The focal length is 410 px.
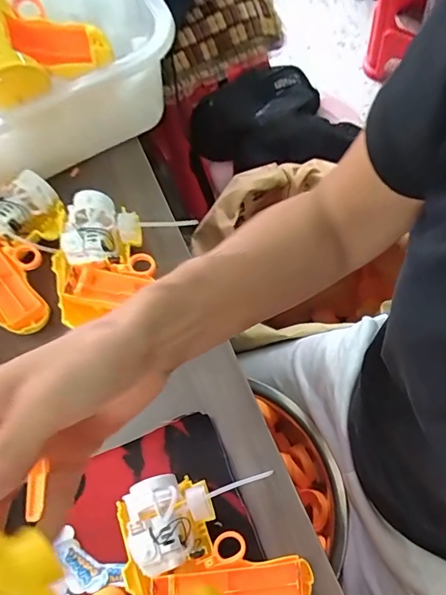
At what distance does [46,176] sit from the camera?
0.550m

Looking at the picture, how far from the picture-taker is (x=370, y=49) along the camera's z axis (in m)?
1.485

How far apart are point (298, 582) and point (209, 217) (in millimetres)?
506

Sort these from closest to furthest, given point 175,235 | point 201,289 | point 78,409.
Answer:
1. point 78,409
2. point 201,289
3. point 175,235

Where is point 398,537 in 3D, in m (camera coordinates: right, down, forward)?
(0.179, 0.248, 0.353)

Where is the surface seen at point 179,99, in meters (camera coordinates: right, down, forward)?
(-0.066, -0.377, 1.075)

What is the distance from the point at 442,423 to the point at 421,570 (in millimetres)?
244

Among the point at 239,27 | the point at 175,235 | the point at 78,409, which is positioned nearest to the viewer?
the point at 78,409

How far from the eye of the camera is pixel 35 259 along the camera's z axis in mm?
472

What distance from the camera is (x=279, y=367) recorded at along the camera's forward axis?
0.560 metres

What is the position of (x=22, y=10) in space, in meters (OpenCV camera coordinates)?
(-0.156, -0.221, 0.486)

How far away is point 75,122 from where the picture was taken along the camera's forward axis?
503 millimetres

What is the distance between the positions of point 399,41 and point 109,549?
5.256 feet

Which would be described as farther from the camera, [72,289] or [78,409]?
[72,289]

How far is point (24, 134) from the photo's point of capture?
48.8 centimetres

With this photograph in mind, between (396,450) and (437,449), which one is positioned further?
(396,450)

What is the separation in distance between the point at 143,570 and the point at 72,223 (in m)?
0.321

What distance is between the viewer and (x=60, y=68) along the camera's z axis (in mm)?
477

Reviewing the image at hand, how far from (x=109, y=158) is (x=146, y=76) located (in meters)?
0.104

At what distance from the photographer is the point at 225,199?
25.85 inches

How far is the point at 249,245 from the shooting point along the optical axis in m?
0.314

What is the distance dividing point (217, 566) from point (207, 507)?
0.046 m

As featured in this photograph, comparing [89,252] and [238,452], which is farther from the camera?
[89,252]
